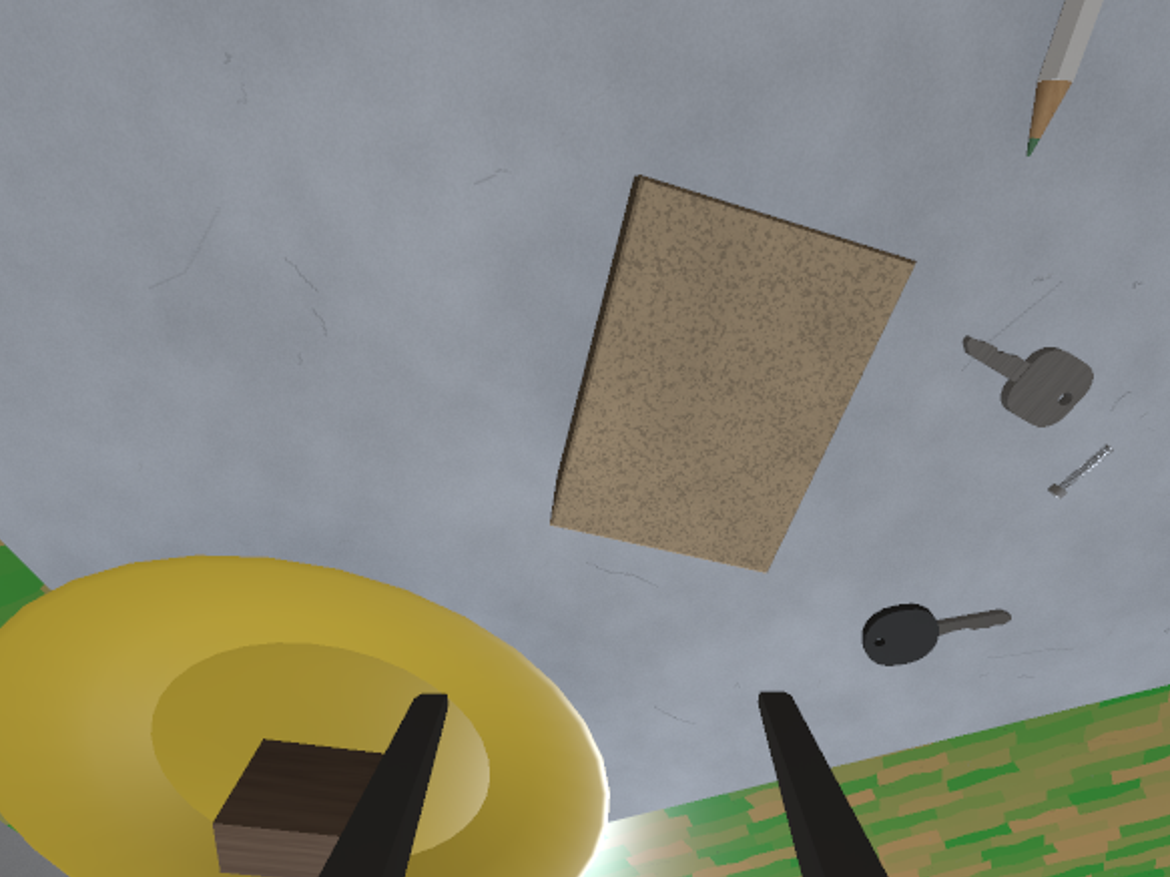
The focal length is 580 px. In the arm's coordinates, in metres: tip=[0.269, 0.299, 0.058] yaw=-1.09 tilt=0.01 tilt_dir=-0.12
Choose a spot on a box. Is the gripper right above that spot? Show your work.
Box: at (717, 374)
Spot straight below the gripper: (603, 518)
Error right in the picture ≈ 0.027 m
Error up in the picture ≈ 0.058 m
Picture right, in the arm's axes = (cos(yaw), sin(yaw)) = (cos(-1.09), sin(-1.09)) = (0.462, -0.887)
Picture up, in the arm's axes = (-sin(yaw), cos(yaw)) = (0.887, 0.462)
Move = error right * picture right + error up * picture up = 0.027 * (0.462, -0.887) + 0.058 * (0.887, 0.462) = (0.064, 0.003) m
New position = tip + move = (0.269, 0.299) + (0.064, 0.003) = (0.333, 0.302) m
Distance to move = sqrt(0.064^2 + 0.003^2) = 0.064 m
Lined up (within 0.02 m)? 0.064 >= 0.02, so no
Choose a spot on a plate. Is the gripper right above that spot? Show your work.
Plate: at (289, 657)
Spot straight below the gripper: (603, 518)
Error right in the picture ≈ -0.113 m
Error up in the picture ≈ -0.055 m
Picture right, in the arm's axes = (cos(yaw), sin(yaw)) = (cos(-1.09), sin(-1.09)) = (0.462, -0.887)
Picture up, in the arm's axes = (-sin(yaw), cos(yaw)) = (0.887, 0.462)
Move = error right * picture right + error up * picture up = -0.113 * (0.462, -0.887) + (-0.055) * (0.887, 0.462) = (-0.101, 0.075) m
New position = tip + move = (0.269, 0.299) + (-0.101, 0.075) = (0.168, 0.374) m
Distance to move = sqrt((-0.101)^2 + 0.075^2) = 0.126 m
Lined up (within 0.02 m)? 0.126 >= 0.02, so no
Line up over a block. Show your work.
Block: at (289, 809)
Spot straight below the gripper: (603, 518)
Error right in the picture ≈ -0.113 m
Error up in the picture ≈ -0.101 m
Picture right, in the arm's axes = (cos(yaw), sin(yaw)) = (cos(-1.09), sin(-1.09)) = (0.462, -0.887)
Picture up, in the arm's axes = (-sin(yaw), cos(yaw)) = (0.887, 0.462)
Move = error right * picture right + error up * picture up = -0.113 * (0.462, -0.887) + (-0.101) * (0.887, 0.462) = (-0.142, 0.054) m
New position = tip + move = (0.269, 0.299) + (-0.142, 0.054) = (0.127, 0.353) m
Distance to move = sqrt((-0.142)^2 + 0.054^2) = 0.152 m
Lined up already (within 0.02 m)? 0.152 >= 0.02, so no
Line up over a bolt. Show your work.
Bolt: at (1078, 472)
Spot straight below the gripper: (603, 518)
Error right in the picture ≈ 0.149 m
Error up in the picture ≈ 0.018 m
Picture right, in the arm's axes = (cos(yaw), sin(yaw)) = (cos(-1.09), sin(-1.09)) = (0.462, -0.887)
Picture up, in the arm's axes = (-sin(yaw), cos(yaw)) = (0.887, 0.462)
Move = error right * picture right + error up * picture up = 0.149 * (0.462, -0.887) + 0.018 * (0.887, 0.462) = (0.085, -0.124) m
New position = tip + move = (0.269, 0.299) + (0.085, -0.124) = (0.354, 0.175) m
Distance to move = sqrt(0.085^2 + (-0.124)^2) = 0.150 m
Lined up already (within 0.02 m)? 0.150 >= 0.02, so no
